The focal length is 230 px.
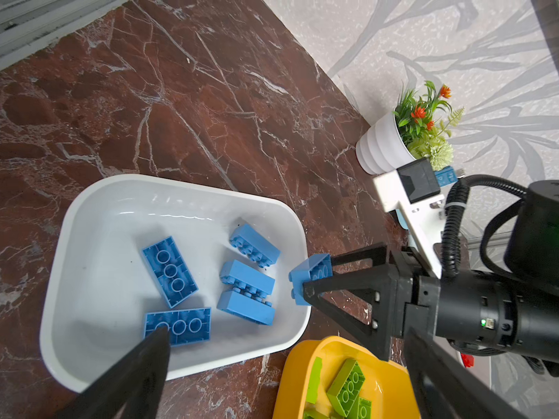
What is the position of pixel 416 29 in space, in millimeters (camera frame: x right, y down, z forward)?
(297, -364, 499)

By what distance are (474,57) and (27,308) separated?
0.806 meters

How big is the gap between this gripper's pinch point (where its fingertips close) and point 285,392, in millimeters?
246

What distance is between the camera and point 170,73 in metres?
0.344

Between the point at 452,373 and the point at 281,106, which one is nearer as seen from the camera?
the point at 452,373

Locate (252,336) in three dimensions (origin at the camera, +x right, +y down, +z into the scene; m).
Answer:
(-0.031, 0.139, 0.279)

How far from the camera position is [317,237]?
426 mm

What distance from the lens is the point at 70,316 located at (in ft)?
0.700

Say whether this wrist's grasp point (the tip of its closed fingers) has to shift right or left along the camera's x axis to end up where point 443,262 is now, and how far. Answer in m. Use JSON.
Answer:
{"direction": "right", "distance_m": 0.127}

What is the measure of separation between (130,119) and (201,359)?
10.62 inches

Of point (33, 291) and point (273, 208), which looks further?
point (273, 208)

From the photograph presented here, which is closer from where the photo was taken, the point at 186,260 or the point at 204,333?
the point at 204,333

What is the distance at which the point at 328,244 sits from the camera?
0.436m

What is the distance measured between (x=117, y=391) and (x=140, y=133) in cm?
29.5

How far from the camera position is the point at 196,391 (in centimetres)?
25.8

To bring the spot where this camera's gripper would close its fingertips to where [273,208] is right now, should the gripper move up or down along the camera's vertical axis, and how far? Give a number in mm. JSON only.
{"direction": "up", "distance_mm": 52}

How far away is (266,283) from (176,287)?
0.350 ft

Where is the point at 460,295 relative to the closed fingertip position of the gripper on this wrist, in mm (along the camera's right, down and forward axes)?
(138, 12, 84)

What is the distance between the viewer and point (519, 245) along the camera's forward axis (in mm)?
161

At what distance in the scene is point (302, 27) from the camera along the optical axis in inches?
22.23

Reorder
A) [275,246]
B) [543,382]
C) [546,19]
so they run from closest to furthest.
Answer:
1. [275,246]
2. [546,19]
3. [543,382]

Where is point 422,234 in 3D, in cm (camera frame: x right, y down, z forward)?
(11.3, 1.9, 18.2)

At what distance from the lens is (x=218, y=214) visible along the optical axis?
12.15 inches

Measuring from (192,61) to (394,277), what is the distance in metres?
0.398

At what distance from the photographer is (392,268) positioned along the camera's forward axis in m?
0.177

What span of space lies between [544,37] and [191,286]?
0.755 m

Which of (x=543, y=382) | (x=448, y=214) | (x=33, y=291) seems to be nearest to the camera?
(x=448, y=214)
